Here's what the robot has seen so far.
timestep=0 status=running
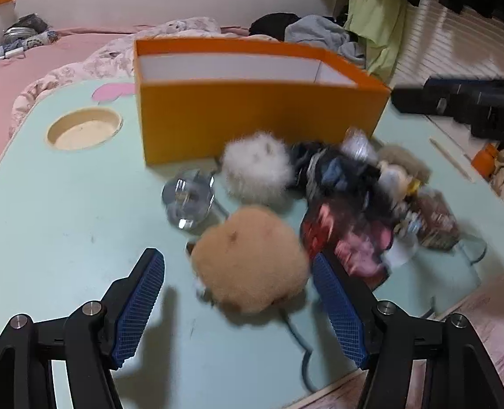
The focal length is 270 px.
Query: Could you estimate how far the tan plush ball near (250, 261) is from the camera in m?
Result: 0.121 meters
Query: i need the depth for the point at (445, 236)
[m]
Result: 0.175 meters
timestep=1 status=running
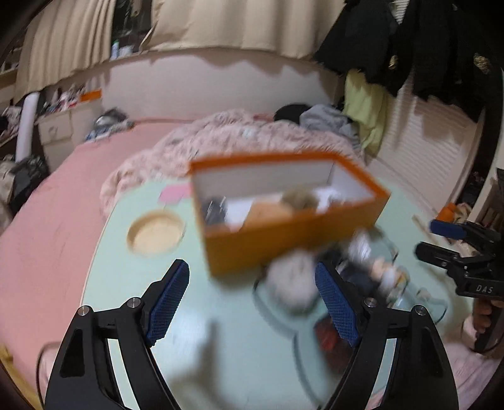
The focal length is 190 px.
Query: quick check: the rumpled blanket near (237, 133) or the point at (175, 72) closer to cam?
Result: the rumpled blanket near (237, 133)
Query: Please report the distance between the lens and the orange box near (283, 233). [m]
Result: 0.167 meters
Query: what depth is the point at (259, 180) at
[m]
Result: 0.276 meters
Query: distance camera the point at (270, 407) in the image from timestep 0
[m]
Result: 0.099 meters
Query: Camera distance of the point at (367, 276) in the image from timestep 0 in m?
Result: 0.116 meters
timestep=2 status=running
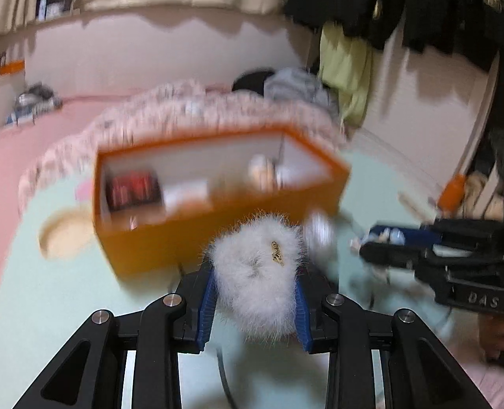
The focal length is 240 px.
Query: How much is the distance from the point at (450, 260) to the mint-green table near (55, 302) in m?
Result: 0.285 meters
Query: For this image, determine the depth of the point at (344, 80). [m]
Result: 0.946 meters
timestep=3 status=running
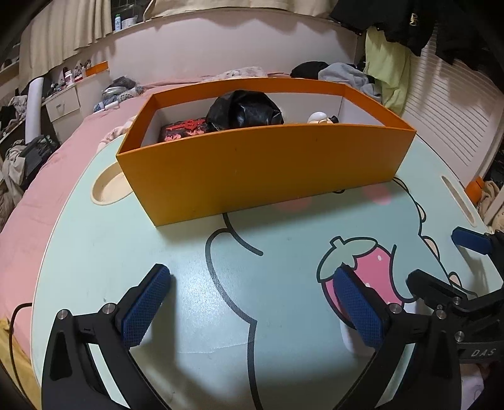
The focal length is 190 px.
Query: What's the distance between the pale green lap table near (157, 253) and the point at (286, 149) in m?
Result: 0.116 meters
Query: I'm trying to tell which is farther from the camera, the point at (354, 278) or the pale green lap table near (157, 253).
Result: the pale green lap table near (157, 253)
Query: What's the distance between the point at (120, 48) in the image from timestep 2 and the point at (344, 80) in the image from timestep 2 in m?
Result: 1.214 meters
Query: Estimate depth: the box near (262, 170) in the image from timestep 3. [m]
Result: 0.124 meters
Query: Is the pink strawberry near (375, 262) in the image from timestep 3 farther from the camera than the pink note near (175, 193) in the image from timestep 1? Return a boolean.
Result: false
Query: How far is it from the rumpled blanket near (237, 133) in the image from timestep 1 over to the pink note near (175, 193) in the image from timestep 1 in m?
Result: 0.412 meters
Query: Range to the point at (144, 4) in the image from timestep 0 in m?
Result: 1.028 meters
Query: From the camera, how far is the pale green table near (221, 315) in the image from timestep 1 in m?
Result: 0.152 meters
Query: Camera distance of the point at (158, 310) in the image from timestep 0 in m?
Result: 0.123 meters
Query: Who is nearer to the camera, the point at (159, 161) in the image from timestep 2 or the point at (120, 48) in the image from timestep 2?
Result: the point at (159, 161) in the image from timestep 2
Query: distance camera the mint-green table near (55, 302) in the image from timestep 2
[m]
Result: 0.140 meters
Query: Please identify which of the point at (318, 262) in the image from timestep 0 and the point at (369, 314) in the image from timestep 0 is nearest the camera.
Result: the point at (369, 314) in the image from timestep 0
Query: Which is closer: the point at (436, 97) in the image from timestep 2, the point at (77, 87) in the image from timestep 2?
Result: the point at (436, 97) in the image from timestep 2
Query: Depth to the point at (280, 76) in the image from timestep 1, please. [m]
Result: 1.154 meters
